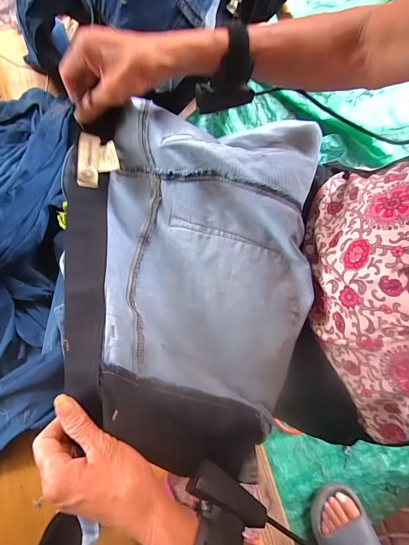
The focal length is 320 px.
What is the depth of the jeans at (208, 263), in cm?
34.5
